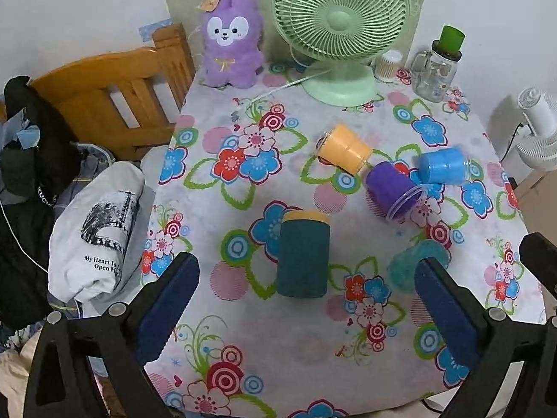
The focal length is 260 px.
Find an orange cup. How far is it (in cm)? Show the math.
Pixel: (345, 150)
Opposite edges: (326, 135), (362, 169)
Apparent size = sqrt((362 - 326)^2 + (169 - 135)^2) = 50 px
Actual size ≈ 7.7 cm
Distance from the camera = focal length * actual size / apparent size = 260 * 7.7 / 50 = 40.0 cm
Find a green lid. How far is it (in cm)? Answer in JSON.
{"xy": [450, 38], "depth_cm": 42.7}
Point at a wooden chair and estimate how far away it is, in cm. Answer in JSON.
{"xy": [106, 96], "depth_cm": 58.3}
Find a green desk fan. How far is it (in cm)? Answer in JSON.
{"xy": [339, 11], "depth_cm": 31.5}
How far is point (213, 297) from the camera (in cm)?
32.3
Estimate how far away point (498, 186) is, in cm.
43.9
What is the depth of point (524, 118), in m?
0.606
